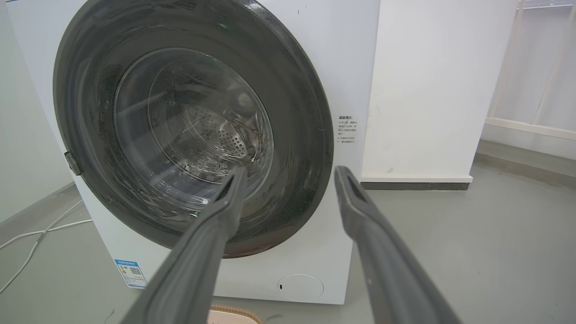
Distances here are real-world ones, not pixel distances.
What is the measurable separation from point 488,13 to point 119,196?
42.10 inches

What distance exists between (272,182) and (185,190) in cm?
23.0

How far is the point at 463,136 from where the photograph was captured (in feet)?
2.610

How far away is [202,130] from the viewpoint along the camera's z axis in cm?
45.6

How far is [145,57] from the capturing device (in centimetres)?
35.5

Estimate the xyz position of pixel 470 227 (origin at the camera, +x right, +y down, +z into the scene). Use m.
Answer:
(0.667, 0.239, 0.780)

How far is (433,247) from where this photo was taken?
2.367 ft

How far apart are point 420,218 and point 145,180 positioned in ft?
2.984

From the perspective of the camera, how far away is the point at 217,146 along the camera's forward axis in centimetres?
46.7

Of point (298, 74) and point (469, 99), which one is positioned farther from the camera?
point (469, 99)

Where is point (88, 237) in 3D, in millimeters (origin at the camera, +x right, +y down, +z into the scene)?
(-849, 332, 930)

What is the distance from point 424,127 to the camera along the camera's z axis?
0.808 meters

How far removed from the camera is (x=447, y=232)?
30.31 inches

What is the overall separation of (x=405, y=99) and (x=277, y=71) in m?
0.648

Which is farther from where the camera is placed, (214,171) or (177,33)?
(214,171)

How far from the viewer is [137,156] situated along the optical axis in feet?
1.520

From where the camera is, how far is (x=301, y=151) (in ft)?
1.134

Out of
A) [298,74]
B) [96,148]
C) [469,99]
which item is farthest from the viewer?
[469,99]

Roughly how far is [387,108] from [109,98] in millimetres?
802

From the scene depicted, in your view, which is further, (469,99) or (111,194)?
(469,99)

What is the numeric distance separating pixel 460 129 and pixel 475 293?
530 mm

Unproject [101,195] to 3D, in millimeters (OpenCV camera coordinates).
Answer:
(-376, 71, 446)

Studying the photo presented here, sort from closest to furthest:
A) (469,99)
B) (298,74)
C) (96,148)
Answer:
(298,74) → (96,148) → (469,99)
